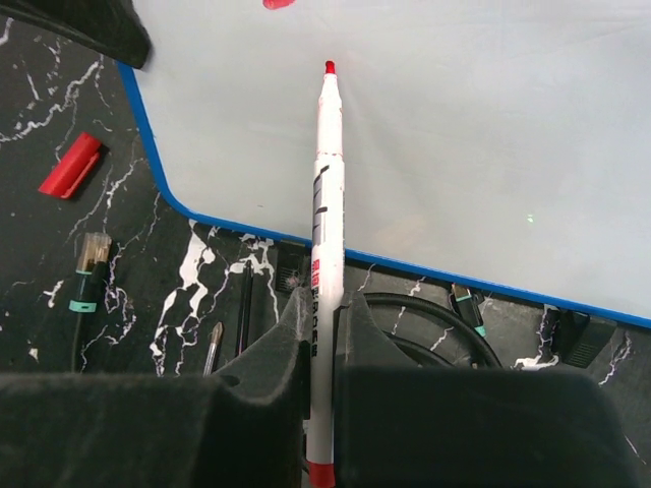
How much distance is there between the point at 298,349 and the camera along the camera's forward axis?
0.300 feet

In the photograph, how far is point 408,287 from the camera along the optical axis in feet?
0.79

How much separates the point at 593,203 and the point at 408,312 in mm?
109

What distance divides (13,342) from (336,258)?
0.740 ft

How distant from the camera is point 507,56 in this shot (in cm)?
13.3

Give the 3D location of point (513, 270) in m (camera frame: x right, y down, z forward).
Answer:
(0.089, 0.013, 0.202)

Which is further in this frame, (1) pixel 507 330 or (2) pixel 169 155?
(1) pixel 507 330

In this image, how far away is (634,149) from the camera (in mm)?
143

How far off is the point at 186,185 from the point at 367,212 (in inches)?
3.46

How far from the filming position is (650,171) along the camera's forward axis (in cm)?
14.7

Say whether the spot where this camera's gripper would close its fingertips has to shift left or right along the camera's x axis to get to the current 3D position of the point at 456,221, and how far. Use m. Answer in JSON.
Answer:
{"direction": "right", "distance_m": 0.055}

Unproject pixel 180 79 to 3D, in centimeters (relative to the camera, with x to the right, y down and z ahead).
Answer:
(-5.5, -6.2, 17.2)

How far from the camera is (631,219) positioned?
164 mm

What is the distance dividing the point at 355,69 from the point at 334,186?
0.04 meters

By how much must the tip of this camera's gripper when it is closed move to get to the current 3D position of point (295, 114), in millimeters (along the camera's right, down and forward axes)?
(-14, -69, 23)

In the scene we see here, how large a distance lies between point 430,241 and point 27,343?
232mm

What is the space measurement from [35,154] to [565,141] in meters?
0.29

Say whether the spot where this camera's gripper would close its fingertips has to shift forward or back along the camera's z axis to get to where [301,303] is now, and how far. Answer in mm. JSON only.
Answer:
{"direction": "back", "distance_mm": 25}

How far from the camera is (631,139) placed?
141 mm

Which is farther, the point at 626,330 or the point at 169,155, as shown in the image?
the point at 626,330

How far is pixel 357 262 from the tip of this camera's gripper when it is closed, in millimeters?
98

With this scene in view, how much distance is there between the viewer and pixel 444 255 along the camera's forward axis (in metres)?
0.21

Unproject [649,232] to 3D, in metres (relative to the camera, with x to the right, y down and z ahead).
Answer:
(0.129, -0.005, 0.166)

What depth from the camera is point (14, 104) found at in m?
0.28

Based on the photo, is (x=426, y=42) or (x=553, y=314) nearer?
(x=426, y=42)

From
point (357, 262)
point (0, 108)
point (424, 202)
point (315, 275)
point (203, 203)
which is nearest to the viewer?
point (315, 275)

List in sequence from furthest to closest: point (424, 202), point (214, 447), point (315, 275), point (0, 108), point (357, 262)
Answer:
point (0, 108) → point (357, 262) → point (424, 202) → point (315, 275) → point (214, 447)
